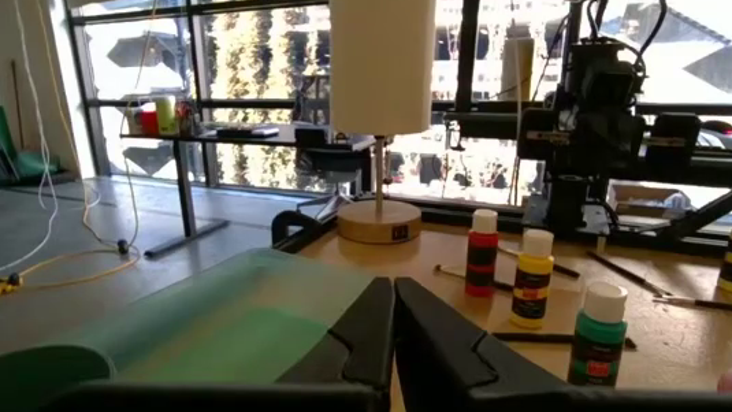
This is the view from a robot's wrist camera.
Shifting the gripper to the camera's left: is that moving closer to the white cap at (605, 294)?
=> no
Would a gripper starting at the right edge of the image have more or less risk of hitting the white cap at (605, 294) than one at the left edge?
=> more
